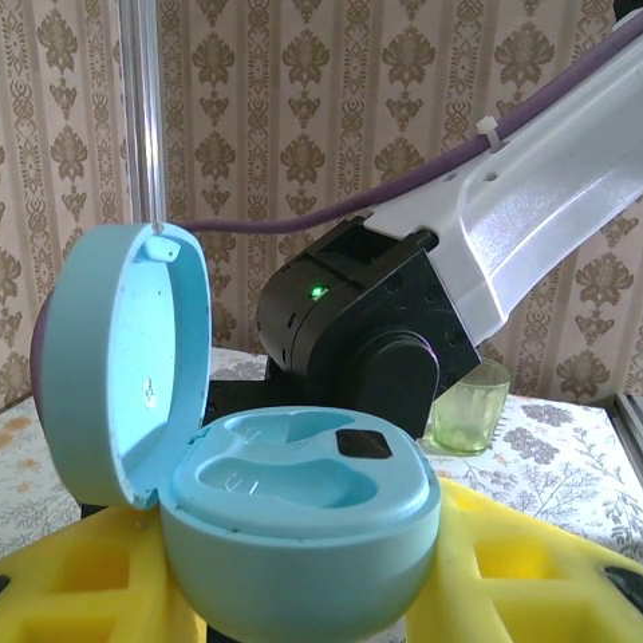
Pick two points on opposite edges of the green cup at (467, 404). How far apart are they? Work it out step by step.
Actual span ~ 11.1 cm
Edges: (450, 454), (483, 360)
Apparent span = sqrt((483 - 450)**2 + (454 - 360)**2) = 100 px
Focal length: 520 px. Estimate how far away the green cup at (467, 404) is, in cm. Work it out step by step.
Depth = focal length * actual span / apparent span = 520 * 11.1 / 100 = 57.7 cm
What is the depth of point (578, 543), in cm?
6.7
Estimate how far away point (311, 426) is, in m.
0.101
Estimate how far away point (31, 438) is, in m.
0.575
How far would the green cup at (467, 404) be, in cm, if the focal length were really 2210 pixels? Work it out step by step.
Depth = focal length * actual span / apparent span = 2210 * 11.1 / 100 = 245.3 cm
